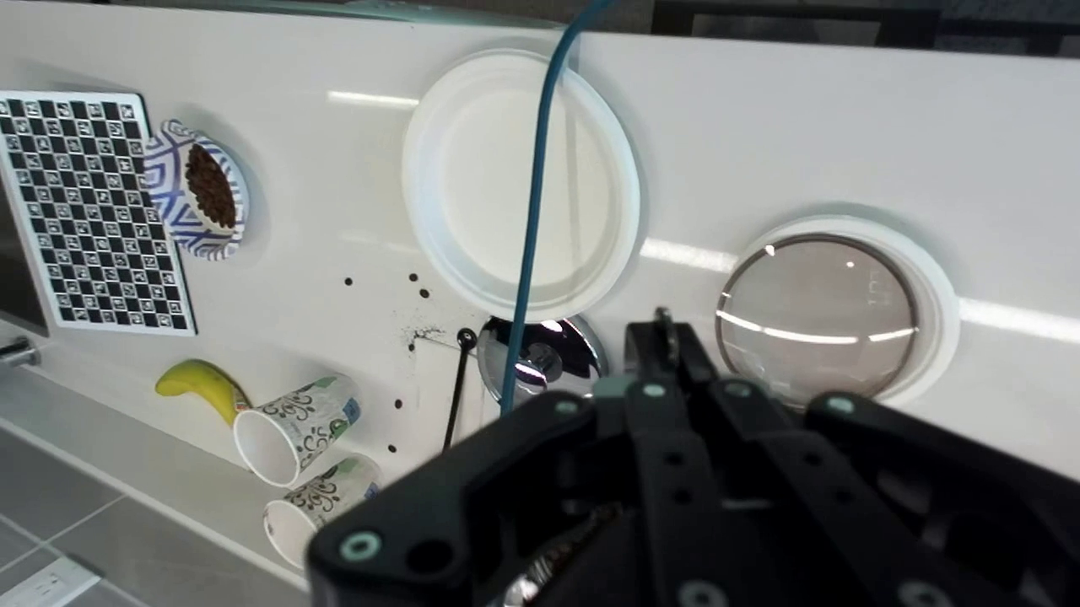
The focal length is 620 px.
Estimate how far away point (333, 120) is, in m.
0.60
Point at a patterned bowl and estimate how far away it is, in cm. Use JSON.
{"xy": [212, 241], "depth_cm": 70.3}
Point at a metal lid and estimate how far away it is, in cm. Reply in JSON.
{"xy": [560, 359], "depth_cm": 55.3}
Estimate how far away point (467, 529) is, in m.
0.09
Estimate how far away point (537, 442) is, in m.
0.11
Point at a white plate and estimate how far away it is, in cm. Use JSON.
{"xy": [467, 171], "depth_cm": 54.6}
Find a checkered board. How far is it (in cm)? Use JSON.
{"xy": [72, 133], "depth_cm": 73.4}
